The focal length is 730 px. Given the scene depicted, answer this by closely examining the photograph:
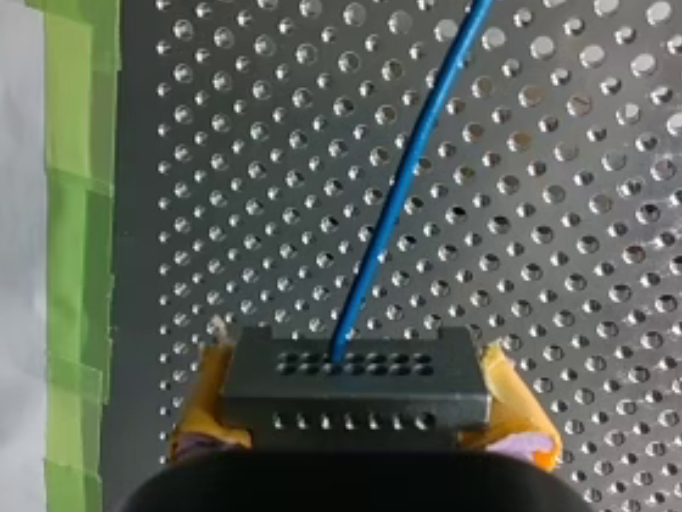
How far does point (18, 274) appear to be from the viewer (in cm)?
44.2

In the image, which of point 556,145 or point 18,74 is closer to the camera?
point 556,145

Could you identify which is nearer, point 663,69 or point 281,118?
point 663,69

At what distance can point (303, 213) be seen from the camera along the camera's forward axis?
1.200 ft

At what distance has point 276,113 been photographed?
34.9cm

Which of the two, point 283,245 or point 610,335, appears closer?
point 610,335

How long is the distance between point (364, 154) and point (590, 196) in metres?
0.103

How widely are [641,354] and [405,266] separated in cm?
11.9

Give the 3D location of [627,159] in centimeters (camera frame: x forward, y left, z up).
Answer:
(31.2, -12.1, 4.1)

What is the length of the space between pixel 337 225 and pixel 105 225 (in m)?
0.133

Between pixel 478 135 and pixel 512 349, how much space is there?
0.366 ft

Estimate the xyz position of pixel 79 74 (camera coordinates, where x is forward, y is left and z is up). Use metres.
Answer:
(0.368, 0.130, 0.090)

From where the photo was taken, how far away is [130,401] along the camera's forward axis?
0.458m

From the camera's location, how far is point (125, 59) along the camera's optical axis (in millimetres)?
357

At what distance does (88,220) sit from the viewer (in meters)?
0.406

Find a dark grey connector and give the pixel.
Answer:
[354, 381]

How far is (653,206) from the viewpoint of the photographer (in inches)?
12.55

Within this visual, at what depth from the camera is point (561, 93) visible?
12.11 inches
